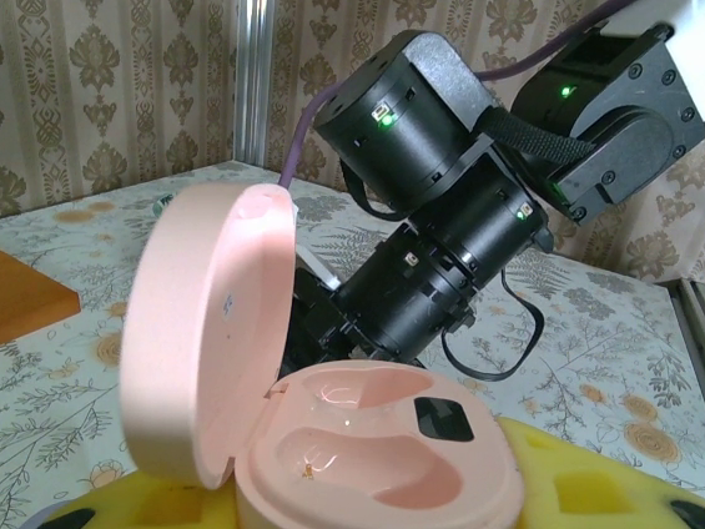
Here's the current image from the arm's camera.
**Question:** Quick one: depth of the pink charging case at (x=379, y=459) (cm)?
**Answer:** ~6.8 cm

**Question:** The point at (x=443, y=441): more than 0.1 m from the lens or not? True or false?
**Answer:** false

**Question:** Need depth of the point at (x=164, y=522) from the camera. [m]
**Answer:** ~0.064 m

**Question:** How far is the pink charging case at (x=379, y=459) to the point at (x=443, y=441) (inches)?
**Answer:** ~0.4 in

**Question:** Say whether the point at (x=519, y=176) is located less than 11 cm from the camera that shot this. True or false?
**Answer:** false

